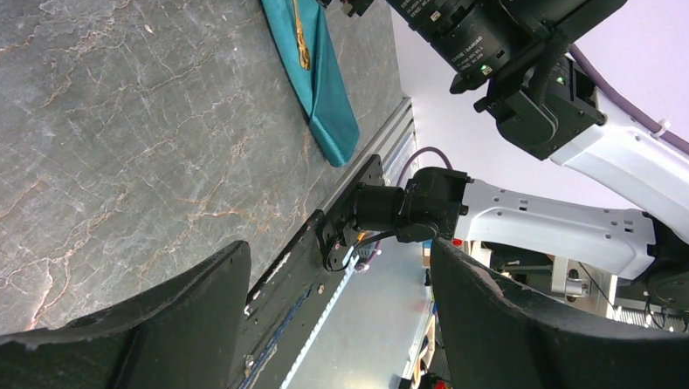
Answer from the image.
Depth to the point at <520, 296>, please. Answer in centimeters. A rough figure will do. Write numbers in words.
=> nine centimetres
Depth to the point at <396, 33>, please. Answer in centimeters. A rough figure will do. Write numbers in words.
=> sixty-five centimetres
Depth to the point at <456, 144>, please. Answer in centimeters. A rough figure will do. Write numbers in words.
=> seventy-six centimetres
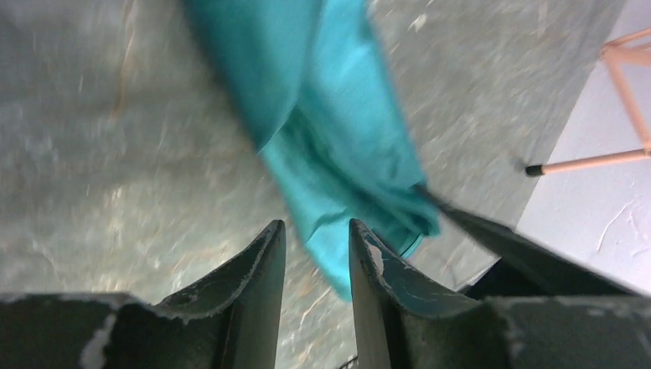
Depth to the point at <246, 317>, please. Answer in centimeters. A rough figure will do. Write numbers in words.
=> seven centimetres
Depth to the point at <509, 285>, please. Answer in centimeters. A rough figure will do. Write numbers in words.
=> twenty-two centimetres
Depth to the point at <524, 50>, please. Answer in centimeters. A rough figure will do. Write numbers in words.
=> thirty-seven centimetres
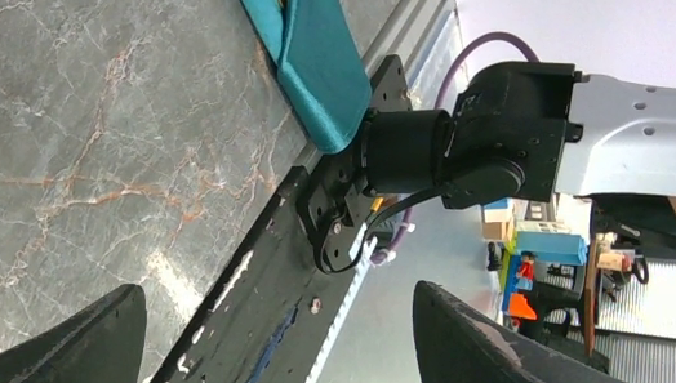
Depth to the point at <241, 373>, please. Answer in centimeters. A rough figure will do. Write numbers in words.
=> thirty-one centimetres
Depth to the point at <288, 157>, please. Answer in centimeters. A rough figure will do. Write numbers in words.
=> thirty-six centimetres
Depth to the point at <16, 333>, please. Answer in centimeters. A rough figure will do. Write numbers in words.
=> nineteen centimetres
